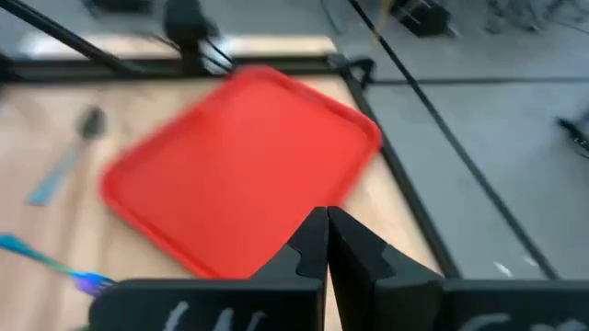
1. If I'm looking through this camera, how far away is the tray at x=244, y=179 (cm)?
51.1
2. Please estimate how far point x=462, y=71 lies from the tray at x=244, y=179. (Unit: cm)
259.6
3. How far is point x=462, y=71 from where the picture was taken (cm)?
247.2
4. Relative to the camera, is point x=514, y=269 farther off than point x=156, y=253? Return a boolean.
true
5. Point x=302, y=303 — depth (cm)?
3.5
